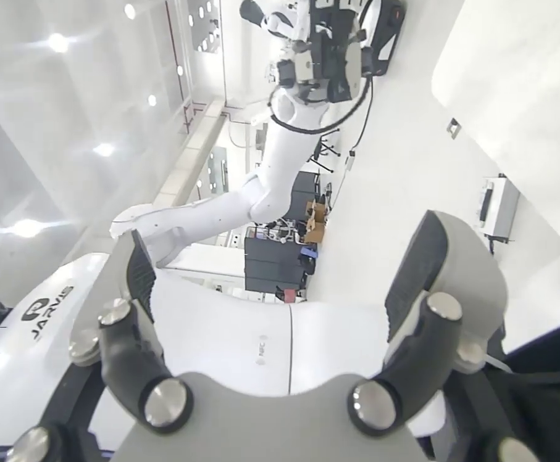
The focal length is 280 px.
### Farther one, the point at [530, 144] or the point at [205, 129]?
The point at [205, 129]

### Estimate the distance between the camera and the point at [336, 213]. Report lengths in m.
4.09 metres

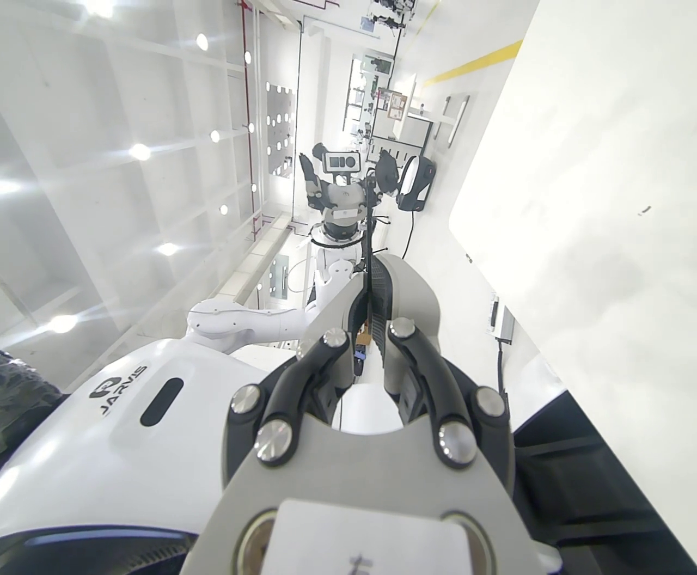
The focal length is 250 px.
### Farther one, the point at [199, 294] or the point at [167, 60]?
The point at [199, 294]

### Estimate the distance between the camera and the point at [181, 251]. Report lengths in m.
5.30 metres

